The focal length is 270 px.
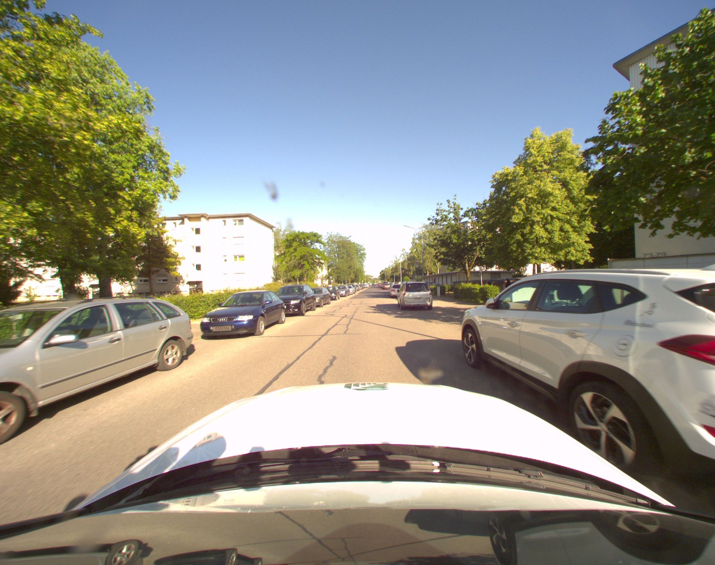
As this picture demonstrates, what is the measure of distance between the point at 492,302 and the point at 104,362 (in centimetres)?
573

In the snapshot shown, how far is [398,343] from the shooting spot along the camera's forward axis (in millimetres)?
6598

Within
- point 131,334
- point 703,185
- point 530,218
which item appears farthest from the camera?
point 530,218

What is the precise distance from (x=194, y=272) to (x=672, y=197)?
46029mm

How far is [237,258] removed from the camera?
39723 mm

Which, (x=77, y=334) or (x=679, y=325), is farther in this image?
(x=77, y=334)

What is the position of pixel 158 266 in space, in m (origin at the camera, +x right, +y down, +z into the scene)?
(-25.17, -1.79, 33.04)

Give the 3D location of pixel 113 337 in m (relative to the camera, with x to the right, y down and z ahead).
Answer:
(-3.80, 0.85, 4.08)

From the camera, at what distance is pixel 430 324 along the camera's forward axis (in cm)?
951

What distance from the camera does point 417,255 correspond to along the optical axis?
6726cm

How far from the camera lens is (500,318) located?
3.79 m

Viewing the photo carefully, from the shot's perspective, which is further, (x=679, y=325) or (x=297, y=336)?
(x=297, y=336)

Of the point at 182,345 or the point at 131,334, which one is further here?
the point at 182,345

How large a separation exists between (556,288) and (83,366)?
5.99 metres

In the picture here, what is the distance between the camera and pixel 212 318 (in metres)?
7.74

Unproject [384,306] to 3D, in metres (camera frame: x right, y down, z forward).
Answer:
(1.42, 1.66, 17.34)

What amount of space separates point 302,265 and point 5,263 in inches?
1221

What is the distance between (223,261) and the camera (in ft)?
131

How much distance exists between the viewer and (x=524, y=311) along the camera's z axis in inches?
130

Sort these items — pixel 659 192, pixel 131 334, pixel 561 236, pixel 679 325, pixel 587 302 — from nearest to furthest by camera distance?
pixel 679 325
pixel 587 302
pixel 131 334
pixel 659 192
pixel 561 236

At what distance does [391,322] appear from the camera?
33.9 ft

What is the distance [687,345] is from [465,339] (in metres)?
3.39

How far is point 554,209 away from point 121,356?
20.8m
